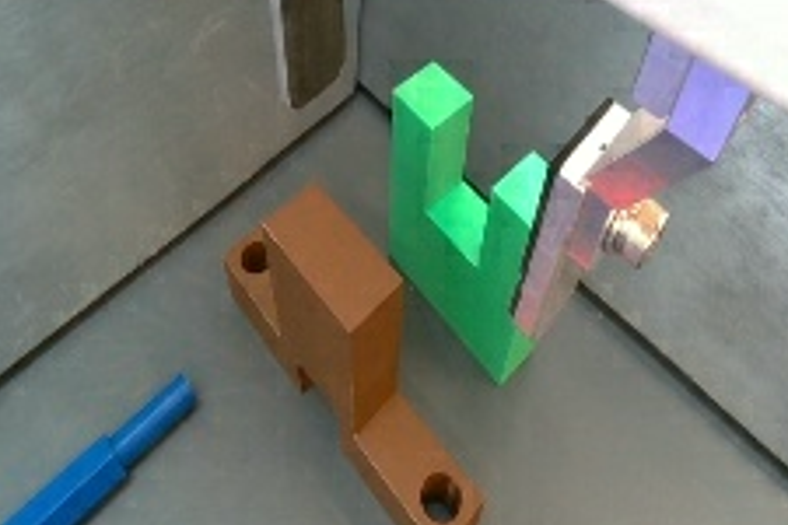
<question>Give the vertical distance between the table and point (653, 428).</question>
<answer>0 mm</answer>
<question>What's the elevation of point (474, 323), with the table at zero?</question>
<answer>22 mm</answer>
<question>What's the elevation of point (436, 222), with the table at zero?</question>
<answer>54 mm</answer>
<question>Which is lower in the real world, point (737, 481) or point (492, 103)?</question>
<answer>point (737, 481)</answer>
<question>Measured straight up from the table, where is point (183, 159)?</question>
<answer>30 mm</answer>
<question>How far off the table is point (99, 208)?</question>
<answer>35 mm</answer>
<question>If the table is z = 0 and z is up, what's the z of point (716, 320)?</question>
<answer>30 mm</answer>
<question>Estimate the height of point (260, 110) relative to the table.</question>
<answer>26 mm</answer>
